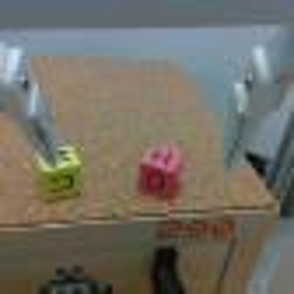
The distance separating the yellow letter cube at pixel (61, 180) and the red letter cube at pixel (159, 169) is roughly 8.9 centimeters.
